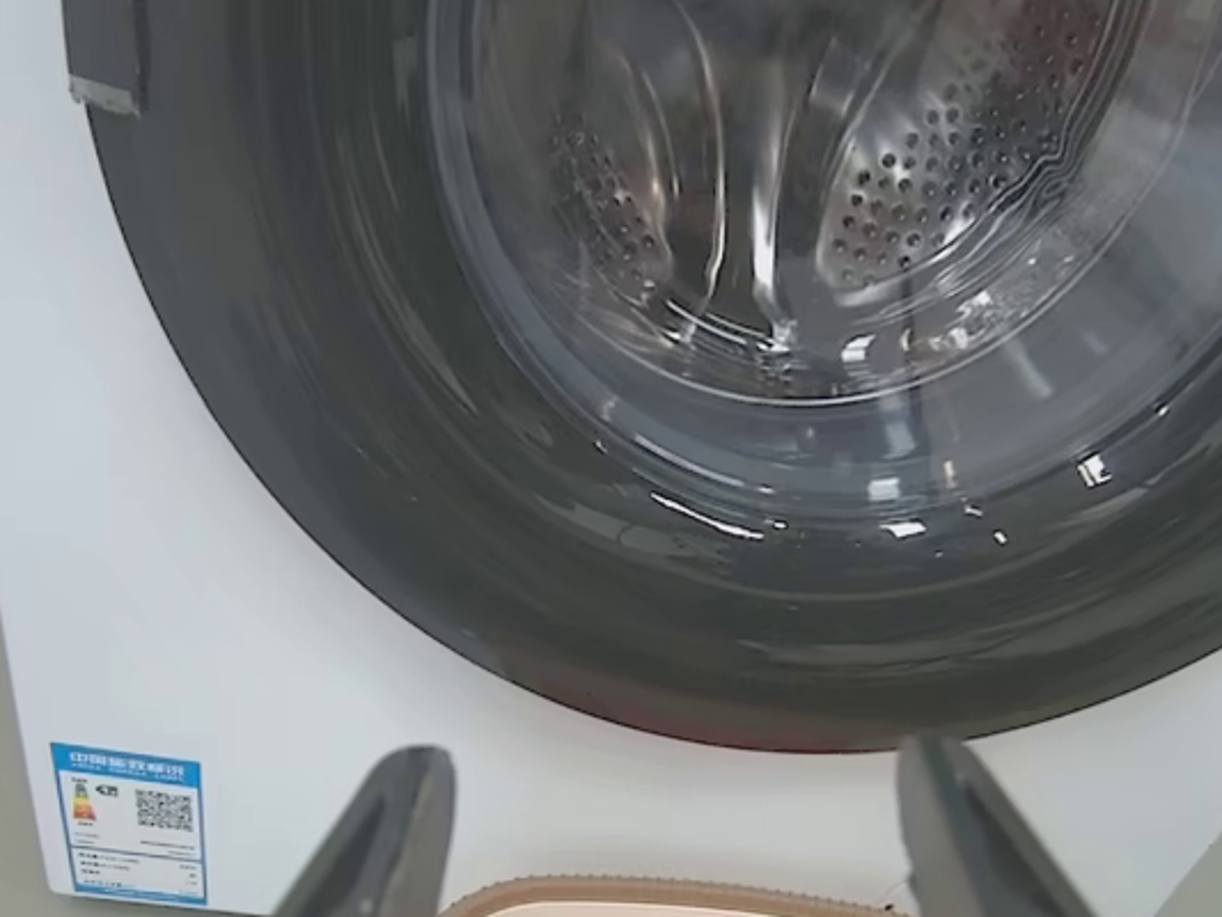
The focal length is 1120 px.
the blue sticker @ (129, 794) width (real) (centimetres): 6.9
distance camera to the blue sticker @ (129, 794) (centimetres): 55.1
